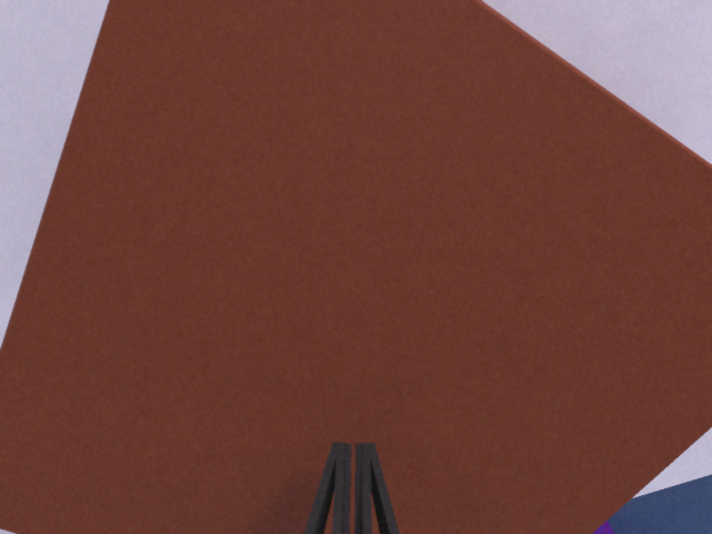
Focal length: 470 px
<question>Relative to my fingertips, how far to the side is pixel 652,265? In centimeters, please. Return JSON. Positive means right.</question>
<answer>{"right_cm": 6.5}</answer>
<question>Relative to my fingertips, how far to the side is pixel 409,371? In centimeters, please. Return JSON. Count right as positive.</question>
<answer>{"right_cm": 1.3}</answer>
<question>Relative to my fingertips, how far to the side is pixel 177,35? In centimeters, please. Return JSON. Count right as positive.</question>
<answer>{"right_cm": -2.9}</answer>
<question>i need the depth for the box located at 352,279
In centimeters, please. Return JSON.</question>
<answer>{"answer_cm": 9.9}</answer>
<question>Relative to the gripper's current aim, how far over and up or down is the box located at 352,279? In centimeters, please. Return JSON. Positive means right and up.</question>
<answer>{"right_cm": 0.0, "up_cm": 4.0}</answer>
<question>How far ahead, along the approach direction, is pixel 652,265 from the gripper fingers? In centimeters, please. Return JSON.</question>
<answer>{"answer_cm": 1.6}</answer>
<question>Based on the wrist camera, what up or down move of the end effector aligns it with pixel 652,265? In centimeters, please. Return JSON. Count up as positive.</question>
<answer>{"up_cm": 4.2}</answer>
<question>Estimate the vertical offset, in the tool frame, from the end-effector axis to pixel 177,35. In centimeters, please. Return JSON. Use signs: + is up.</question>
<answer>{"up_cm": 8.7}</answer>
